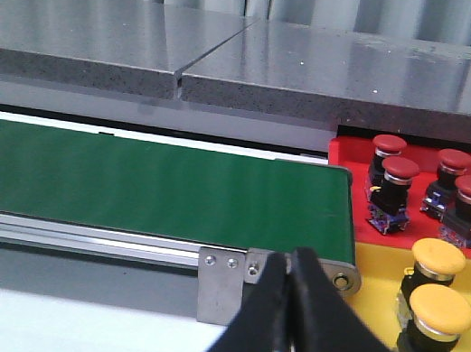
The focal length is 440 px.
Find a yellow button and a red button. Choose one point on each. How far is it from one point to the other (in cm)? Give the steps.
Yellow button: at (438, 305), depth ≈ 27.3 cm
Red button: at (400, 167), depth ≈ 44.3 cm
Gap in the image plane ≈ 8.5 cm
Depth gap = 44.3 − 27.3 = 17.0 cm
Total distance = √(gap in the image plane² + depth gap²) = √(8.5² + 17.0²) = 19.0 cm
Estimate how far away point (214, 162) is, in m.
0.426
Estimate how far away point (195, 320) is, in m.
0.340
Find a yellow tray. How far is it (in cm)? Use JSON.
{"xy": [382, 264], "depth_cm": 40.3}
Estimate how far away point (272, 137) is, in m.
0.635
